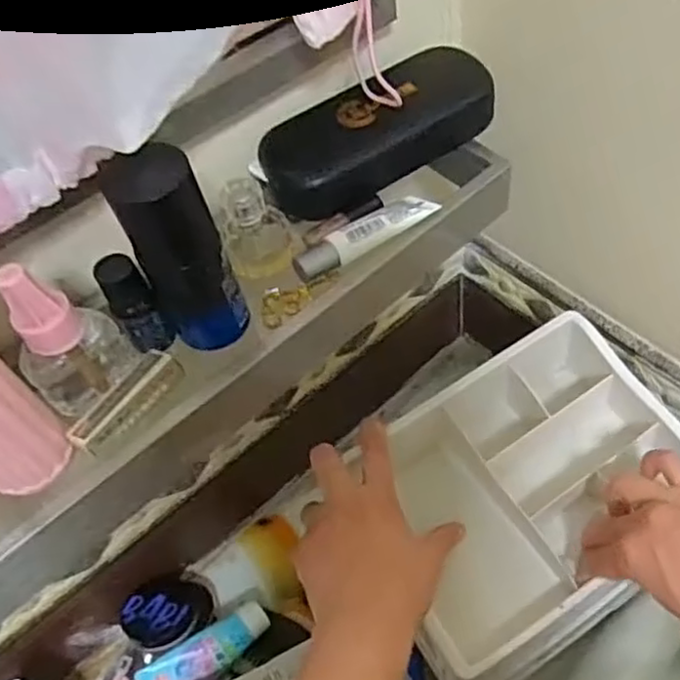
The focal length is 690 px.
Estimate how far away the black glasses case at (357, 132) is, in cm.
44.8
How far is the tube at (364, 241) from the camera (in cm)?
42.3
